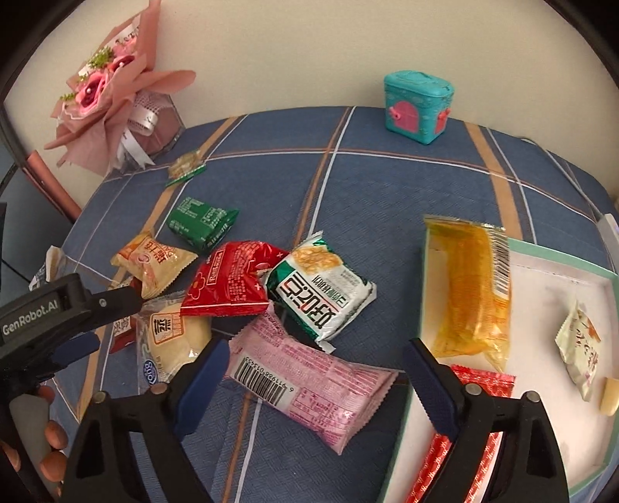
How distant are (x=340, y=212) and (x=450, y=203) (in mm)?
113

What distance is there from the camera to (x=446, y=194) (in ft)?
0.677

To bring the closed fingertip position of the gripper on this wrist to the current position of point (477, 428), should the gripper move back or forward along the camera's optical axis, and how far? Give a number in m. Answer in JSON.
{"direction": "back", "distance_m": 0.083}

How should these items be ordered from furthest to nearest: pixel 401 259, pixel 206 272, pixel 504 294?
pixel 401 259
pixel 206 272
pixel 504 294

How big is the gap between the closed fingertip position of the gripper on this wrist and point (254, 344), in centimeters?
3.6

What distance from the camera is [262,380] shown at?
0.405 feet

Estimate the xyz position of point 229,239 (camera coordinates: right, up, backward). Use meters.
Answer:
(-0.083, 0.032, -0.224)

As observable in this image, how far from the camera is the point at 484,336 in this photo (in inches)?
4.21

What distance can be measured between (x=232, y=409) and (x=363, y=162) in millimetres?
272

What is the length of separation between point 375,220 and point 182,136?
1.519 ft

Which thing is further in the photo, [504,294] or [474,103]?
[474,103]

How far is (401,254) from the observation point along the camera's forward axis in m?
0.186

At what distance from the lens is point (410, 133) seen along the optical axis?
255 mm

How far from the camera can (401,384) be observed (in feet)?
0.466

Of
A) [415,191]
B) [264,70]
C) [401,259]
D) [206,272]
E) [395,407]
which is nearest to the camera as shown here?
[395,407]

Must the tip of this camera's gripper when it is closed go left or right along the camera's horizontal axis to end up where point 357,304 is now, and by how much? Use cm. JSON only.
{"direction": "right", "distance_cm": 2.8}

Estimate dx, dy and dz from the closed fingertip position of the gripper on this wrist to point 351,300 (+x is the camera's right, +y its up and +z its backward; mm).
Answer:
(23, 18, -23)

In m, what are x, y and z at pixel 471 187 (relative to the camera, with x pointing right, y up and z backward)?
(0.171, 0.092, -0.206)

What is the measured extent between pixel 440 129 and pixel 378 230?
7.99 inches

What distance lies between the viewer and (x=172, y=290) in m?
0.208

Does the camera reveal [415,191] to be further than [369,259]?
Yes

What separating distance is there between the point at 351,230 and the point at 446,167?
0.488ft

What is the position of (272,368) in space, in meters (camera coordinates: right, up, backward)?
(-0.023, -0.054, -0.124)

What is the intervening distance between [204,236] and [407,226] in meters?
0.186

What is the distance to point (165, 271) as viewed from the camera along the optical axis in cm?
19.0

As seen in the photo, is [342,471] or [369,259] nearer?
[342,471]

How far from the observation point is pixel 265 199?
24.1cm
